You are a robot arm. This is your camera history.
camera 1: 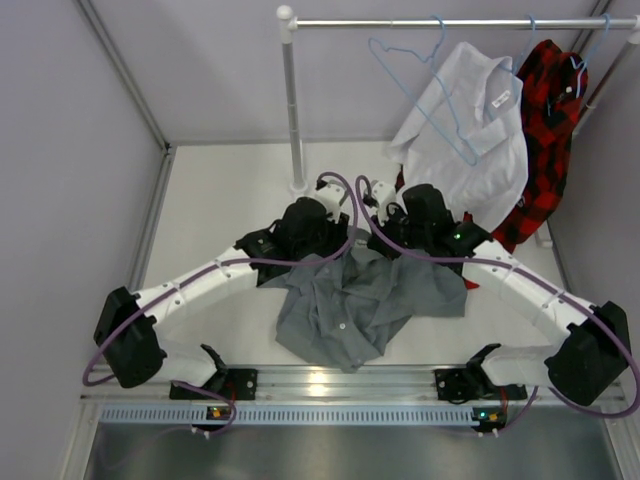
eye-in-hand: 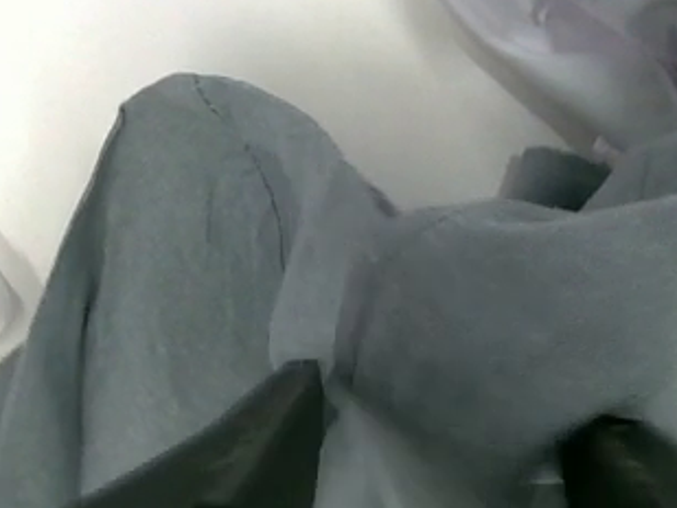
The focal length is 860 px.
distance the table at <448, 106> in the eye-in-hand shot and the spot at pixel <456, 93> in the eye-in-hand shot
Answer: About 0.7cm.
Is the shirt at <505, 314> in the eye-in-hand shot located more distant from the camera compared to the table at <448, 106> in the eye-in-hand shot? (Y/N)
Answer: N.
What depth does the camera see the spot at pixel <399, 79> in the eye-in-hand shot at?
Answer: About 33.9cm.
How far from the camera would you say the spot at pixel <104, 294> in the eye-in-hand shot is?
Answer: About 28.9cm.
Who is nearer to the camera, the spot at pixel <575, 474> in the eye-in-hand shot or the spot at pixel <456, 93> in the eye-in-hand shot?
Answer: The spot at pixel <575, 474> in the eye-in-hand shot.
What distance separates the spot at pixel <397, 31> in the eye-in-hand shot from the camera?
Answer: About 34.2cm.
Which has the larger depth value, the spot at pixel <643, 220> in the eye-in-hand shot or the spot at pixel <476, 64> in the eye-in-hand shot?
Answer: The spot at pixel <476, 64> in the eye-in-hand shot.
